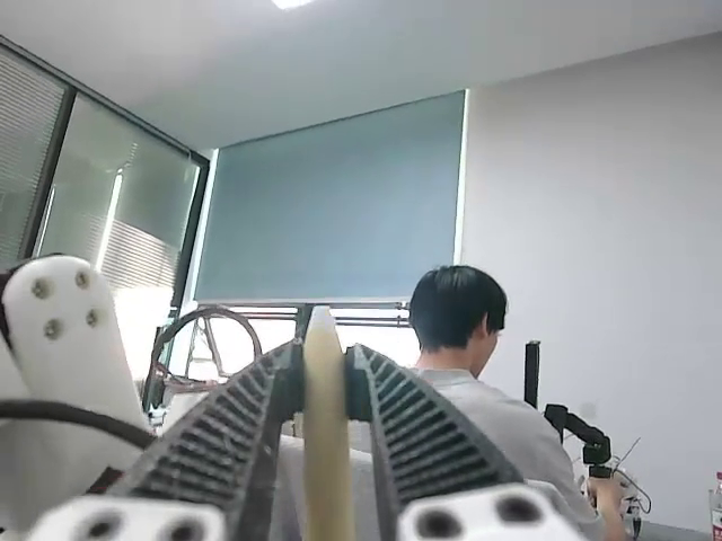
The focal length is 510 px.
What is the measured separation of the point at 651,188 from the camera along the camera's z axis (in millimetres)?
2206

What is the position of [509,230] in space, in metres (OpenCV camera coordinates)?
(0.686, -0.200, 2.510)

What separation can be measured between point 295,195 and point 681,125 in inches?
86.01

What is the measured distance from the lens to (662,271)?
2.111m

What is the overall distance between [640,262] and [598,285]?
19.1cm

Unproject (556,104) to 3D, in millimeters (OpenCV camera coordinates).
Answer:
(925, -828, 2533)

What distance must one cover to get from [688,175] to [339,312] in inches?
73.86

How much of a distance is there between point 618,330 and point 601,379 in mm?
217

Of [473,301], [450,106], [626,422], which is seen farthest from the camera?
[450,106]

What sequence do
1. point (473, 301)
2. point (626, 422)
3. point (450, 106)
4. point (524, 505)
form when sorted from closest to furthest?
point (524, 505) < point (473, 301) < point (626, 422) < point (450, 106)

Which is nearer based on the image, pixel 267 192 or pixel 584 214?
pixel 584 214

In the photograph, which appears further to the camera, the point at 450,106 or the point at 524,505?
the point at 450,106

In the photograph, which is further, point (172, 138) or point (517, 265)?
point (172, 138)

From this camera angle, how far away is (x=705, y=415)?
1.905 metres

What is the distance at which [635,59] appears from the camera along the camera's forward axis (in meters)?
2.384

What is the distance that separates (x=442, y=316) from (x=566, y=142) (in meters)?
1.756

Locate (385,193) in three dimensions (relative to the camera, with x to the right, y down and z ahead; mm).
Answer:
(88, -457, 2984)

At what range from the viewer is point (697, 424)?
1912 mm

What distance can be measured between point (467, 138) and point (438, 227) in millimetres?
507

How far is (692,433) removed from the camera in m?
1.915

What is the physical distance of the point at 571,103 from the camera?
2.494 meters

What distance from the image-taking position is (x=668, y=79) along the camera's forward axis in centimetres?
227.9

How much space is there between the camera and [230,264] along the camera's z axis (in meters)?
3.536
